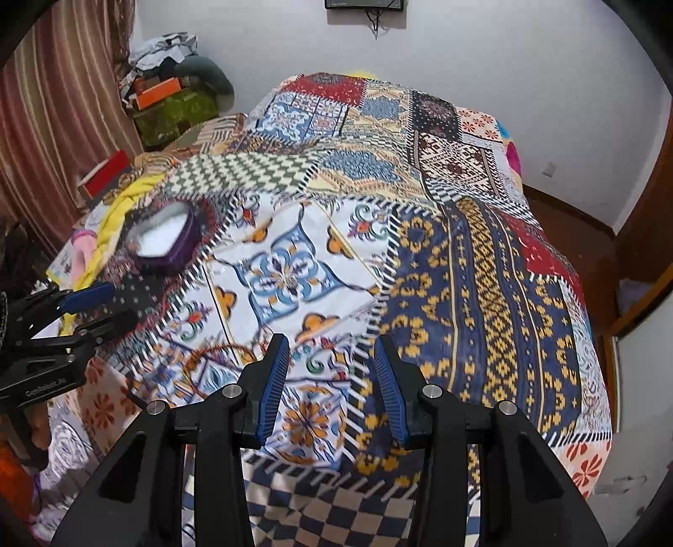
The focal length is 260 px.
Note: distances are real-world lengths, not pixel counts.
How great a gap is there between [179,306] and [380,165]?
1.141 ft

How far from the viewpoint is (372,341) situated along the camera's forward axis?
6.84 inches

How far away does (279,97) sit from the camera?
58.3 cm

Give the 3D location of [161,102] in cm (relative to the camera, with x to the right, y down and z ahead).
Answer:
(-97.8, -103.2, 102.4)

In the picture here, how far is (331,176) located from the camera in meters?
0.322

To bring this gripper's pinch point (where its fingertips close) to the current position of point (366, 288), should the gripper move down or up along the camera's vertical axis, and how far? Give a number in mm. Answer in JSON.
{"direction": "up", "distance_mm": 27}

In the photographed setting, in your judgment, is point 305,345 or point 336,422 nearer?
point 336,422

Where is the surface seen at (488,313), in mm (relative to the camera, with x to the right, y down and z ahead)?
(119, 26, 165)

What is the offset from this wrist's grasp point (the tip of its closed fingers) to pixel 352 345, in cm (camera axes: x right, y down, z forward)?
(1.6, 1.1, 5.1)

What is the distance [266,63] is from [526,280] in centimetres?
171.3

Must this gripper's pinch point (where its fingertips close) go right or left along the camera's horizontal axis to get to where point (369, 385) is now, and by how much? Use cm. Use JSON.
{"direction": "right", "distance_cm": 2.5}

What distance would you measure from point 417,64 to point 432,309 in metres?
1.443

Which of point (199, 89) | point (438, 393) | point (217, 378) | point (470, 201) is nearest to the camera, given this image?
point (438, 393)

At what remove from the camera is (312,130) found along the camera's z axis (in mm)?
572

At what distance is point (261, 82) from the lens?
126.7cm

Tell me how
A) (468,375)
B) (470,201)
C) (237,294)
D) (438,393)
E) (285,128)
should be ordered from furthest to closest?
(285,128) → (470,201) → (237,294) → (468,375) → (438,393)

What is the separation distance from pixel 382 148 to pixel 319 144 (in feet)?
0.454

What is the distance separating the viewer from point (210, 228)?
0.303 metres

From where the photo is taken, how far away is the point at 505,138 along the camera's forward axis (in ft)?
1.775

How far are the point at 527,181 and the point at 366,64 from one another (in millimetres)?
1223

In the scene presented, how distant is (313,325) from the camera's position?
0.733 ft

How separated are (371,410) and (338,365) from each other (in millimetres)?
43

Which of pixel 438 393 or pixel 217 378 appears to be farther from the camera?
pixel 217 378

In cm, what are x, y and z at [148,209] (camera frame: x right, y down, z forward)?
(-27.0, -10.4, 31.3)

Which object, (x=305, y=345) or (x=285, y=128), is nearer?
(x=305, y=345)

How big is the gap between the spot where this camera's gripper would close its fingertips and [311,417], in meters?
0.066

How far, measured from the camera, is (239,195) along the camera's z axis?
0.307m
